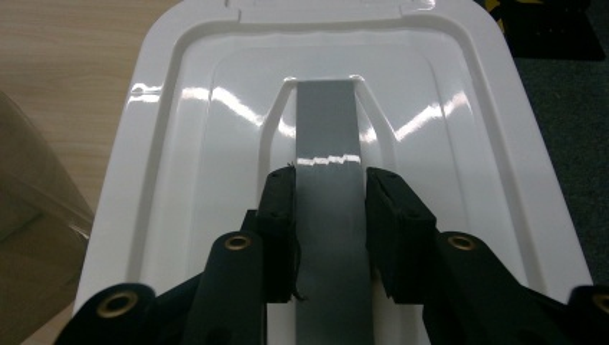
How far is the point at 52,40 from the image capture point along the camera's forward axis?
12.39 inches

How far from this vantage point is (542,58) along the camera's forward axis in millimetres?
1153

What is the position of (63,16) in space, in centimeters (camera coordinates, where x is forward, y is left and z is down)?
(33.4, 25.9, -16.8)

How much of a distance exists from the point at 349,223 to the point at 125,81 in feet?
0.868

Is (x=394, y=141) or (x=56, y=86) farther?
(x=56, y=86)

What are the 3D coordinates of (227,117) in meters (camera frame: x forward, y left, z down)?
(0.184, 0.045, -0.032)

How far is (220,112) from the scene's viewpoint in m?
0.185

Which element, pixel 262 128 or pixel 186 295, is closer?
pixel 186 295

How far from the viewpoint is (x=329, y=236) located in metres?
0.113

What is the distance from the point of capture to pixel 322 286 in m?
0.099

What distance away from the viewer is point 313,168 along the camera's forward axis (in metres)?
0.139

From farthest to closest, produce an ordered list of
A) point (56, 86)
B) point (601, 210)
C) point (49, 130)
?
point (601, 210), point (56, 86), point (49, 130)

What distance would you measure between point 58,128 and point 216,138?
17.6cm

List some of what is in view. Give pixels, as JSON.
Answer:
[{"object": "glossy white plastic lid", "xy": [180, 143]}]

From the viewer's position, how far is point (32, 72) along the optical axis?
0.962 ft

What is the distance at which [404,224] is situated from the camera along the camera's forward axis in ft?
0.250

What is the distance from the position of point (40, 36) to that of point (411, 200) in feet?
1.334

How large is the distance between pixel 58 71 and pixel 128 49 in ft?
0.218
